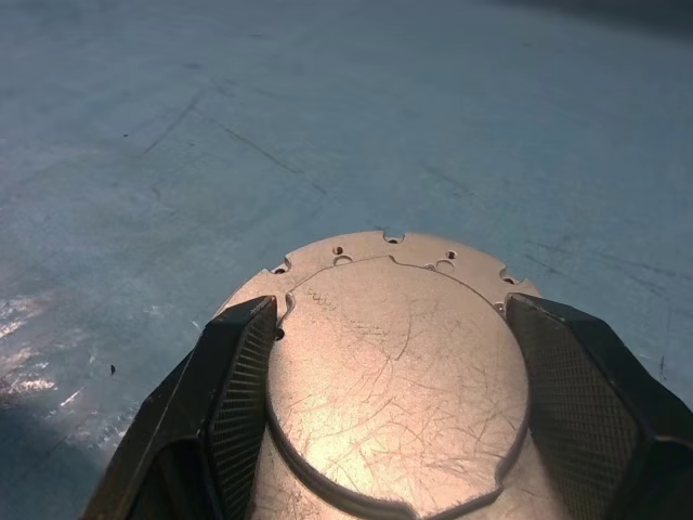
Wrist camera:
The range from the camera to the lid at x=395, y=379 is 8.8 centimetres.
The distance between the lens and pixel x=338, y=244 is 12.4 centimetres.
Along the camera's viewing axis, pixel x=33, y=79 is 26.3 centimetres out.
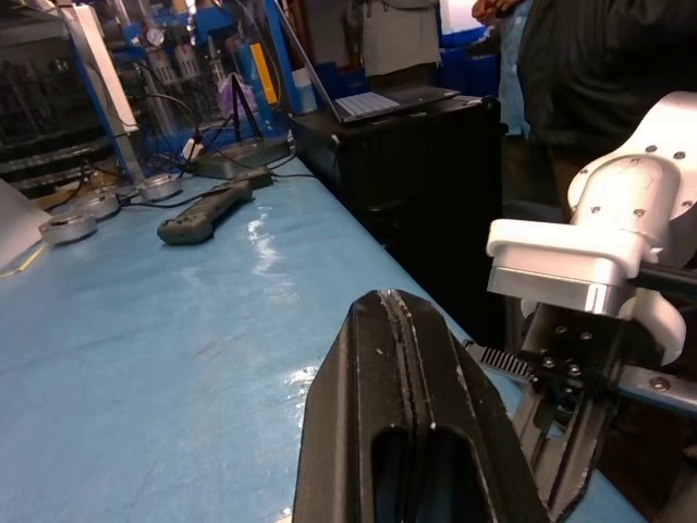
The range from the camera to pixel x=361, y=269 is 46.4 centimetres.
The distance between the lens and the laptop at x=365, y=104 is 84.9 centimetres.
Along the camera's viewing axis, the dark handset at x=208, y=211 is 65.1 centimetres out.
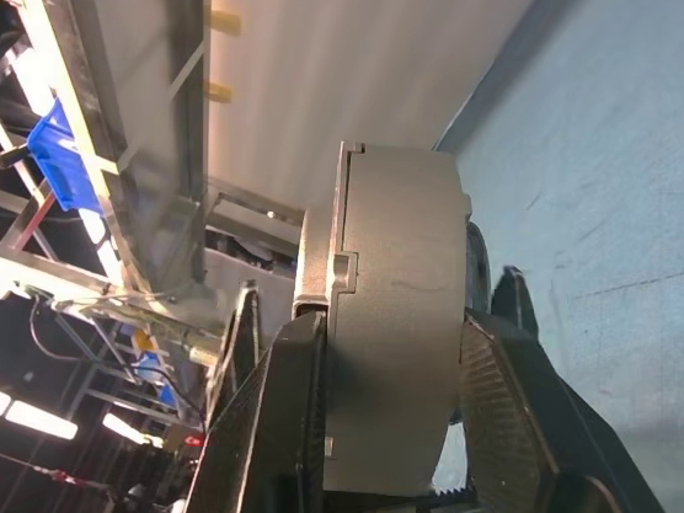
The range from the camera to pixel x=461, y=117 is 74.0 centimetres.
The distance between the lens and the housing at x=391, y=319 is 9.1 centimetres.
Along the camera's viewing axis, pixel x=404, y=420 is 9.6 centimetres out.
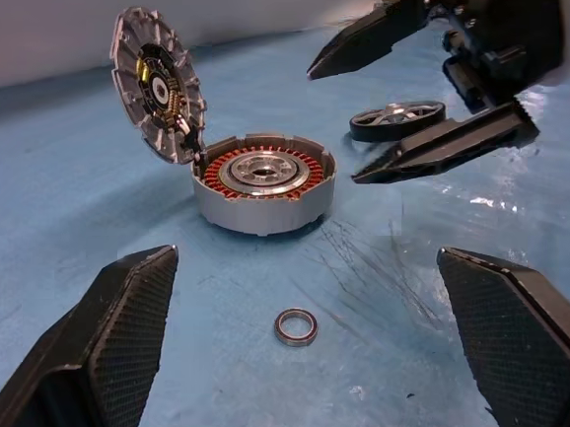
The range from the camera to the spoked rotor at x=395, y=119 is 35.0 centimetres.
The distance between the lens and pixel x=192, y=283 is 20.4 centimetres.
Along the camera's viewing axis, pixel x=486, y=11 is 18.3 centimetres out.
